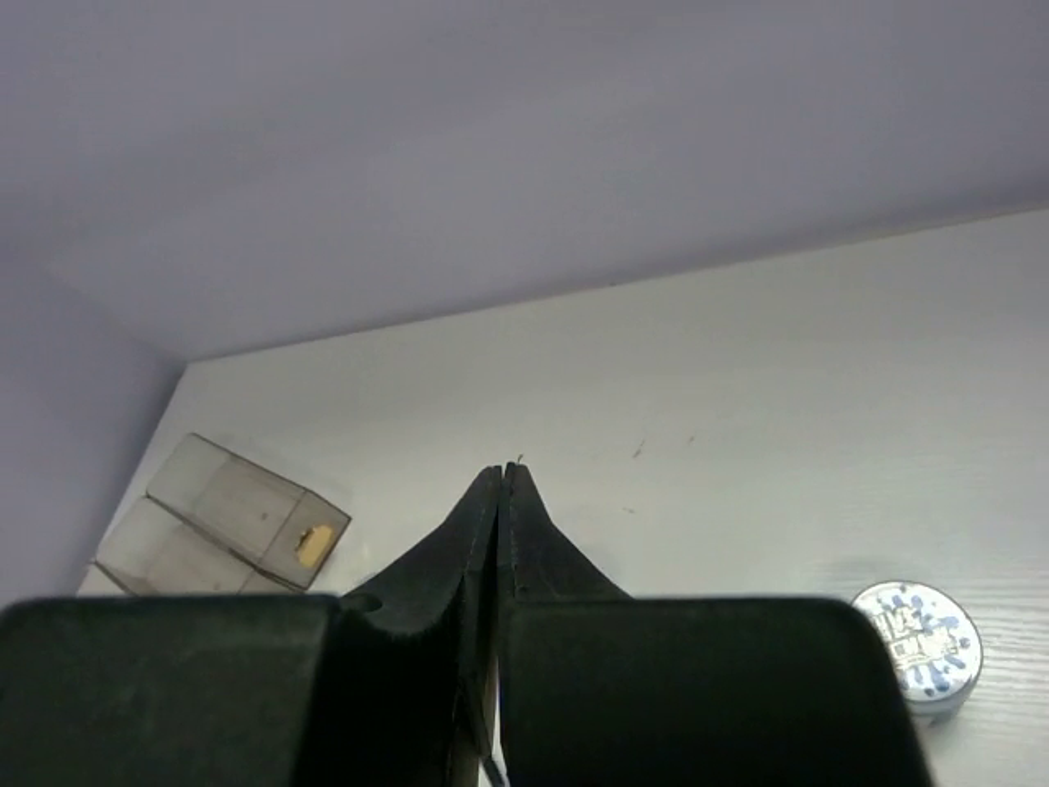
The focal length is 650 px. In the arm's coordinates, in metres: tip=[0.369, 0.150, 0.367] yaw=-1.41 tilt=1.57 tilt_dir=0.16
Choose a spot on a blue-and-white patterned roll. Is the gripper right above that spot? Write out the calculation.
Blue-and-white patterned roll: pixel (930, 635)
Where the gripper would land: (749, 756)
Offset right in the image ≈ 0.109 m
Offset up in the image ≈ 0.035 m
Image right, in the arm's axes = (cos(yaw), sin(yaw)) = (cos(-1.41), sin(-1.41)) = (0.160, -0.987)
Image up, in the arm's axes = (-sin(yaw), cos(yaw)) = (0.987, 0.160)
Move = offset right × image right + offset up × image up = 0.109 × (0.160, -0.987) + 0.035 × (0.987, 0.160) = (0.052, -0.102) m
Goal = tip + move = (0.369, 0.150) + (0.052, -0.102) = (0.421, 0.048) m
Distance to move = √(0.052² + (-0.102)²) = 0.114 m
Lined up (within 0.02 m)? 0.114 ≥ 0.02, so no
